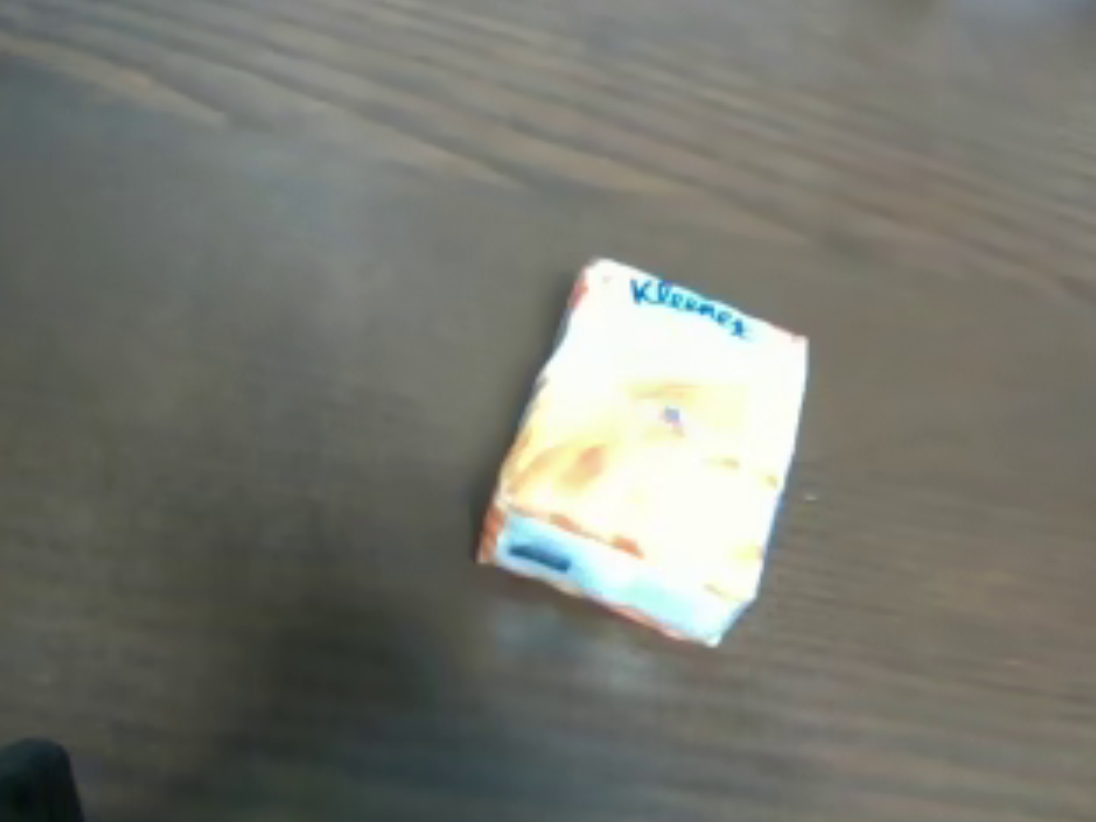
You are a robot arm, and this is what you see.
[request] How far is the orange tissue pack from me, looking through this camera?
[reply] 21.9 cm
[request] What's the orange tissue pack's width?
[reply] 5.2 cm
